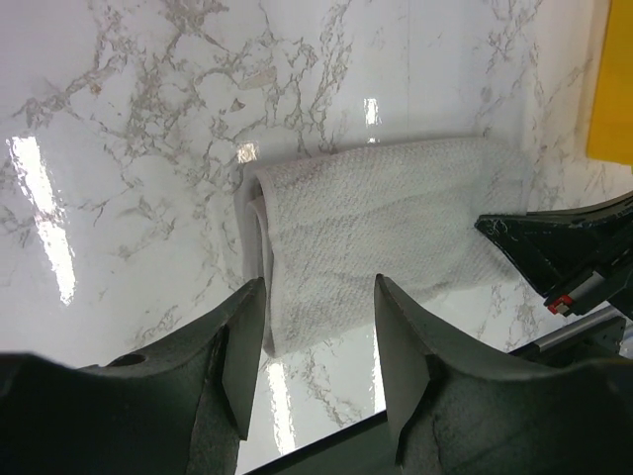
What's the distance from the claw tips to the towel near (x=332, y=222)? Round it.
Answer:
Close to 11 centimeters.
